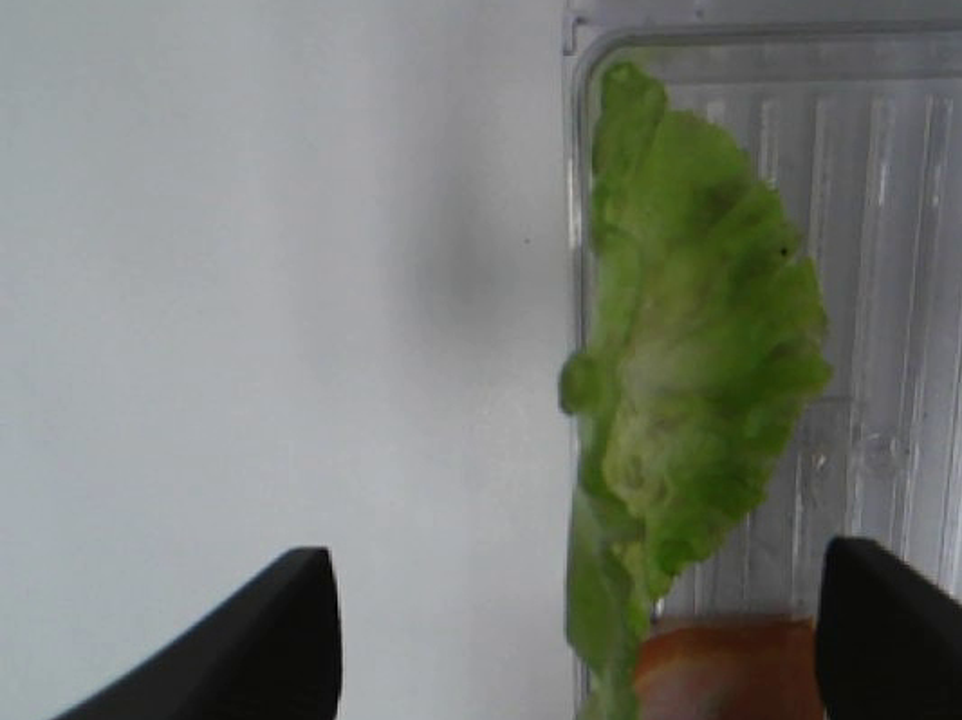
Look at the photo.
Input: To get my fingers lined up with the lettuce seen at 692,379, which way and how far do I move sideways in inches? Leave out the unit. Use signs: + is right.
Output: +1.0
Input: How deep is the lettuce seen at 692,379 relative to the fingertips, in the gripper's pointing direction in inches? Leave out the unit.
Output: 2.9
